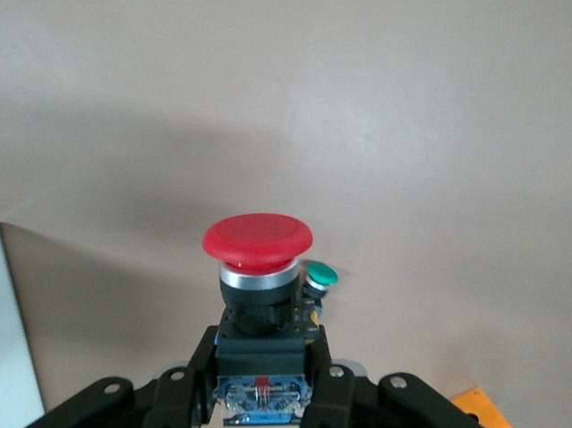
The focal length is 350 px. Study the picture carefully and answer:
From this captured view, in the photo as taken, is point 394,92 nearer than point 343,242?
Yes

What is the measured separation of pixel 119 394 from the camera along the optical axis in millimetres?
104

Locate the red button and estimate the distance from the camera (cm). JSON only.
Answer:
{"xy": [257, 239], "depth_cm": 12.6}

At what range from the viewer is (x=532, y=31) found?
0.370 meters

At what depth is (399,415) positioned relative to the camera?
9.8 cm

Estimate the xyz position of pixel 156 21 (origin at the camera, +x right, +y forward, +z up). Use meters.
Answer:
(-0.132, 0.358, 0.198)

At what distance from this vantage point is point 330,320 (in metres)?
0.443

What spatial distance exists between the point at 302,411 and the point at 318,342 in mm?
27

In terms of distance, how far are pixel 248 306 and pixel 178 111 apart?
12.17 inches

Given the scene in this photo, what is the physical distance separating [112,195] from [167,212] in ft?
0.212

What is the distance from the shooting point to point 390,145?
39.4 centimetres

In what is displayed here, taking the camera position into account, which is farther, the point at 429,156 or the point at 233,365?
the point at 429,156

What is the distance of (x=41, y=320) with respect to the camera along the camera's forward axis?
43.2 centimetres

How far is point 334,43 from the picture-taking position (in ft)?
1.206

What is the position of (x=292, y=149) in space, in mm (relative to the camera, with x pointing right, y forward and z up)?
(8, 392, 72)

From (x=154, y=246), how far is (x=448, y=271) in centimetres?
35.7

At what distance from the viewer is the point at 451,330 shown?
45.1 cm

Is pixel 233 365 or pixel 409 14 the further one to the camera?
pixel 409 14
